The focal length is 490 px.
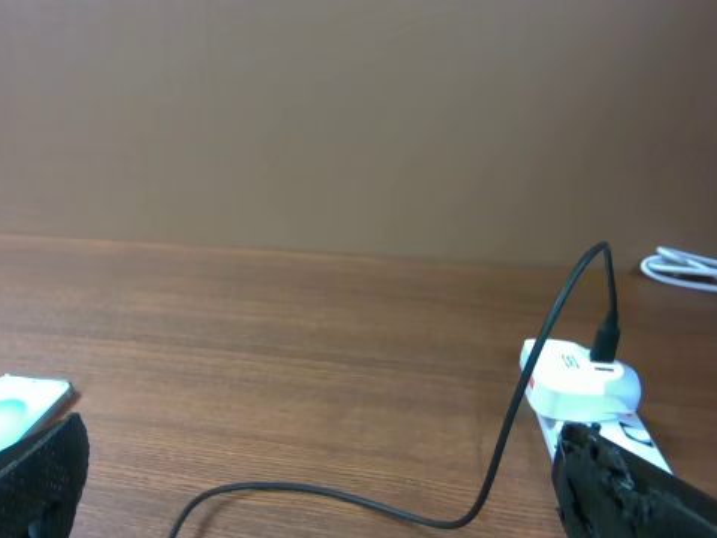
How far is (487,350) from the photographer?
462 millimetres

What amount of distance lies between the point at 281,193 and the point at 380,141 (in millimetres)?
141

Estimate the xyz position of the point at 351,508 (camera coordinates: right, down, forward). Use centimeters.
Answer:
(-0.5, 14.8, 29.8)

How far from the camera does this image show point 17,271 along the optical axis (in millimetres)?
560

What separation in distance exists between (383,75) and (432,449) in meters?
0.403

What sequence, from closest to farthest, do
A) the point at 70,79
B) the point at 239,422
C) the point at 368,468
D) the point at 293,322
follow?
the point at 368,468 < the point at 239,422 < the point at 293,322 < the point at 70,79

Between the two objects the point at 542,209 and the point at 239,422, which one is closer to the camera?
the point at 239,422

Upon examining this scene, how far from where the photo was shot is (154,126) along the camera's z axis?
1.933ft

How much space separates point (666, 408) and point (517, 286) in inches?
8.46

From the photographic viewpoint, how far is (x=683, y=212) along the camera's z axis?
606mm

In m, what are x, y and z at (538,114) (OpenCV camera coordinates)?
(0.203, -0.175, 0.563)

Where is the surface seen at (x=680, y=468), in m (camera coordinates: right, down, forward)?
(0.218, 0.136, 0.344)

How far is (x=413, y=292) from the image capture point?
0.558 meters

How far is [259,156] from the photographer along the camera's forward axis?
599 mm

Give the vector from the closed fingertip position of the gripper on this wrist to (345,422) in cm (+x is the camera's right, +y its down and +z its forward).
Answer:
(-0.3, 8.0, 27.0)

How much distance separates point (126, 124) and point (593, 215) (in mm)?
592

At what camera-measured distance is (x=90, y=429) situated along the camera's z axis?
13.42 inches

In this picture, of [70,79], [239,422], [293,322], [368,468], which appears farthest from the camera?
[70,79]

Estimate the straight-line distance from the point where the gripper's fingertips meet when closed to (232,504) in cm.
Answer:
23.8

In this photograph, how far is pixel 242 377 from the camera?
15.93 inches

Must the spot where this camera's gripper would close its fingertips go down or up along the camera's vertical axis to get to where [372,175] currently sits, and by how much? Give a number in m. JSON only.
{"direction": "up", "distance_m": 0.150}

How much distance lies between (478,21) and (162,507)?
0.534m

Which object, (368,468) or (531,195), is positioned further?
(531,195)

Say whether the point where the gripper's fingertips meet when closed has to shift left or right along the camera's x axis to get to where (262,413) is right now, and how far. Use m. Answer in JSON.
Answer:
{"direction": "left", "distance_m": 0.067}

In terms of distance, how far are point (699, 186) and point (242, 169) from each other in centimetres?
54.5

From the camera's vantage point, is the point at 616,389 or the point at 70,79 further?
the point at 70,79

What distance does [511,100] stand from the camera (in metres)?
0.558
